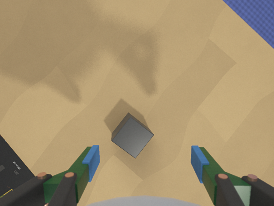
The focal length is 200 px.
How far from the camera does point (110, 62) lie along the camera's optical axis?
218mm

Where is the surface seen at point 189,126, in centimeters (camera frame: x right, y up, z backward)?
(6.3, -2.9, -23.6)

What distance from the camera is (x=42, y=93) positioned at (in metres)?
0.212

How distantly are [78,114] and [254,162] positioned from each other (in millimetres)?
227

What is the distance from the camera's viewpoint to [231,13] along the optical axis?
0.229 meters

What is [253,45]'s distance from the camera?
9.27 inches

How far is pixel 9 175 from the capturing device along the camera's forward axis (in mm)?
215

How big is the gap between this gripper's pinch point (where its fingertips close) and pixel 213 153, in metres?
0.131

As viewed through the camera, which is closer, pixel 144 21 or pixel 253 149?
pixel 144 21

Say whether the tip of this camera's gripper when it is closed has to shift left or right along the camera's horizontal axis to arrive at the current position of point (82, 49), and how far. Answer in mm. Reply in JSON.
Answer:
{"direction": "left", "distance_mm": 66}

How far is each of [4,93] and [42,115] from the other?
4.5 cm

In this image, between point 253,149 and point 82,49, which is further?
point 253,149

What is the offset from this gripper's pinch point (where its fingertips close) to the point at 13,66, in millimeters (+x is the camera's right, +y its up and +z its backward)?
(-136, 77, -57)

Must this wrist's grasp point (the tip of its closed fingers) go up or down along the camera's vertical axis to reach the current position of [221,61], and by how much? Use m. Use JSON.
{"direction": "up", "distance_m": 0.088}

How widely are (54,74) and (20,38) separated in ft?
0.162

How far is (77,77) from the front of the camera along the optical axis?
0.215 m

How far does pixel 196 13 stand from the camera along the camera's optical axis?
0.224m

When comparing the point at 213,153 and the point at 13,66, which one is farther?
the point at 213,153

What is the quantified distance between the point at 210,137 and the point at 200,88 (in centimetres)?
6.1

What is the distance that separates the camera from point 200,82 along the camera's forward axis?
232mm

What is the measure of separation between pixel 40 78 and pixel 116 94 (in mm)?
83

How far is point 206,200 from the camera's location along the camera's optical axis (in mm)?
247

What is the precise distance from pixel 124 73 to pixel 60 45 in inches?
2.92

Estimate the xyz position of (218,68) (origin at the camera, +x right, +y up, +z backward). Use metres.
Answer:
(0.096, 0.041, -0.233)

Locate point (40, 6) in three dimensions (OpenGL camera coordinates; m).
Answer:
(-0.100, 0.100, -0.204)
